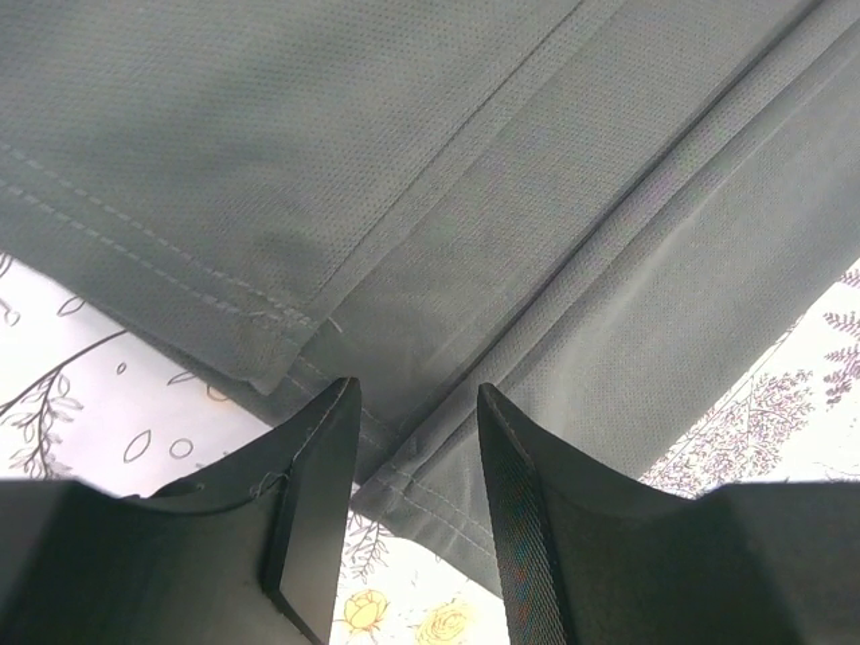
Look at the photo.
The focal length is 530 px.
Operator: How far would my fingertips travel in a straight line to get to the stitched hem at (444, 485)? No need to be exact. Tell me briefly.
Robot: I estimate 4 centimeters.
